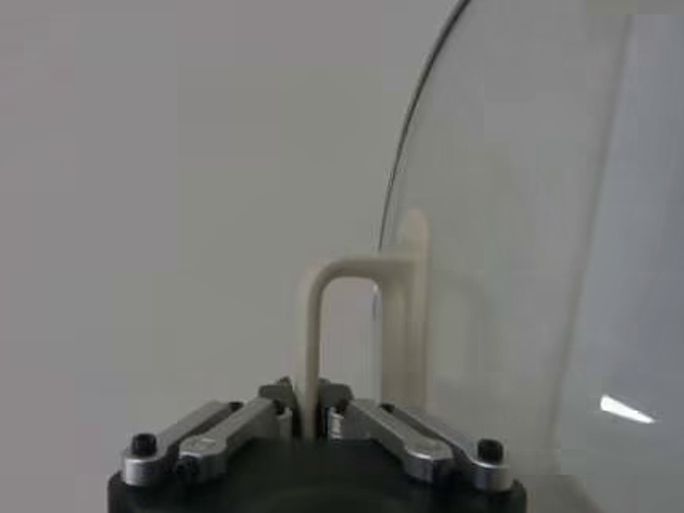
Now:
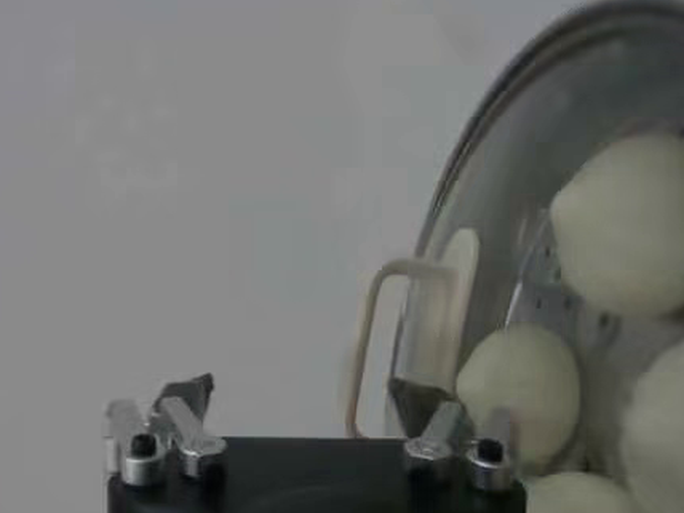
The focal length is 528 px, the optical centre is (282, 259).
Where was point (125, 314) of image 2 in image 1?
out of view
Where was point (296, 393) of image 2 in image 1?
out of view
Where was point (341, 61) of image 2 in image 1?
out of view
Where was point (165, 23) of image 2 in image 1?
out of view
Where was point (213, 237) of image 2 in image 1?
out of view
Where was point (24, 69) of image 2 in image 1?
out of view
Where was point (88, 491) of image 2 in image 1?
[180, 110]
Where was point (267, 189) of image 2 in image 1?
out of view
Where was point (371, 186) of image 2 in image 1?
out of view
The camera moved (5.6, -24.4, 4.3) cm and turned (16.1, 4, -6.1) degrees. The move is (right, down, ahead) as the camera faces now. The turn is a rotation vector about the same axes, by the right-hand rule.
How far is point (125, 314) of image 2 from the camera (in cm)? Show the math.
Same point in image 1: out of view, so can't triangulate
Depth: about 53.1 cm
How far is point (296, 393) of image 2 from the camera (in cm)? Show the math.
Same point in image 1: out of view, so can't triangulate
Depth: about 55.4 cm
